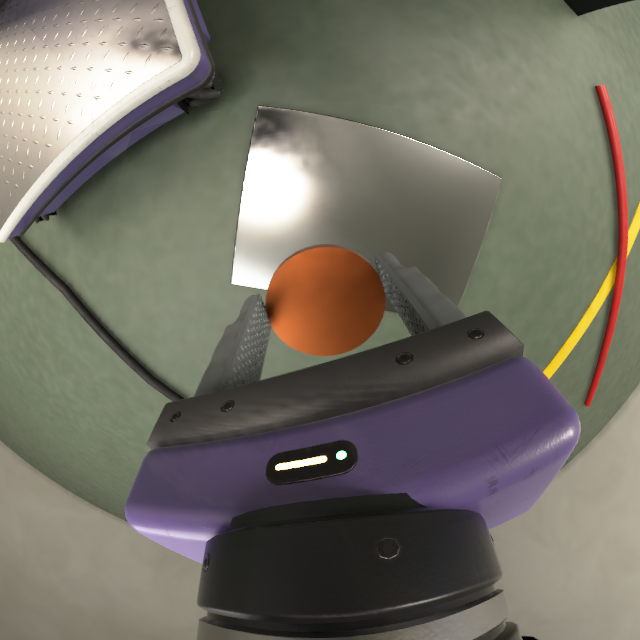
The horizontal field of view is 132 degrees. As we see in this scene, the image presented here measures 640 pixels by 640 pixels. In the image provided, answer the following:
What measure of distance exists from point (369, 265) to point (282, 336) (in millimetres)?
76

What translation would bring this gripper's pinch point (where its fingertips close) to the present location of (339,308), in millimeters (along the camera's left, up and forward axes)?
(-12, -13, -1)

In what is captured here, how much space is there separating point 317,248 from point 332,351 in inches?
2.98

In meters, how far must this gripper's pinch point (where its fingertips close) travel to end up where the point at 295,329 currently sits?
0.032

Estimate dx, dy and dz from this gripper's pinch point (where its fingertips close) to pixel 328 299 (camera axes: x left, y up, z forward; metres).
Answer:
(-0.005, -0.007, -0.005)

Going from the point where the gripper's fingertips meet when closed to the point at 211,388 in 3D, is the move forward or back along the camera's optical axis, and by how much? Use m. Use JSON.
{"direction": "back", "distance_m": 0.082}

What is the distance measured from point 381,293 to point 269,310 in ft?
0.245

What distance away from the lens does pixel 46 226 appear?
41.8 cm

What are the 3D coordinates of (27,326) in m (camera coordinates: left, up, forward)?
(0.953, -0.021, 0.544)

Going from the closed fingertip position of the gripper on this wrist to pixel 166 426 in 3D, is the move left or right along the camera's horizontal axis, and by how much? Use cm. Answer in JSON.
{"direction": "left", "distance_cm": 4.9}

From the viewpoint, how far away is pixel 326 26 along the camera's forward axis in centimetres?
29.0

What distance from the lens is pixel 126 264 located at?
489mm

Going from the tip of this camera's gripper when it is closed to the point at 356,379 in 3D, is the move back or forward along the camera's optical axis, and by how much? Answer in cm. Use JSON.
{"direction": "back", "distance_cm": 11.7}

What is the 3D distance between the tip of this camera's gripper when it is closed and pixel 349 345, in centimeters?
4.5

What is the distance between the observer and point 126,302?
0.530 m

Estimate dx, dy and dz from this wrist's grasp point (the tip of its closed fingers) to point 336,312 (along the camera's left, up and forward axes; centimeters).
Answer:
(-1.0, -1.5, 0.0)

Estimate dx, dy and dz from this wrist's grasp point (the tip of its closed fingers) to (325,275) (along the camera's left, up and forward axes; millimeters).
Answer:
(-3, 7, -13)

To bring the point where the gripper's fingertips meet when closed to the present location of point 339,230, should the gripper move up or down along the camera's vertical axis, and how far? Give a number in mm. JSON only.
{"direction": "up", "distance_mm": 138}

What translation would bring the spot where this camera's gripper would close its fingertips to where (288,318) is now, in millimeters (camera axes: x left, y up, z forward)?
(22, -19, 1)

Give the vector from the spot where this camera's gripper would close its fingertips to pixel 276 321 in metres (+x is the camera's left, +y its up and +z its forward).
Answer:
(0.030, -0.021, 0.002)
